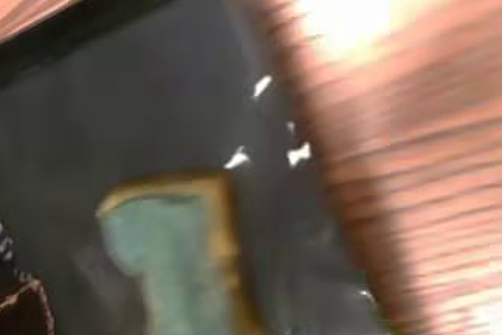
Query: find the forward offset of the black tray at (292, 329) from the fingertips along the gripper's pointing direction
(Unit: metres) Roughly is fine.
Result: I'd say 0.10m.
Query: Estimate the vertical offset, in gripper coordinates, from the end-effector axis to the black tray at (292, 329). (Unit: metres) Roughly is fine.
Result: It's 0.11m down in the gripper's frame.
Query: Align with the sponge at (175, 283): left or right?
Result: I'm going with left.
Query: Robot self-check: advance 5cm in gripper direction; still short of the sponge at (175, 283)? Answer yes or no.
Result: yes
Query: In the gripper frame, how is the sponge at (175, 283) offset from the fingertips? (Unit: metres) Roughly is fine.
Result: It's 0.05m left, 0.08m down and 0.09m forward.
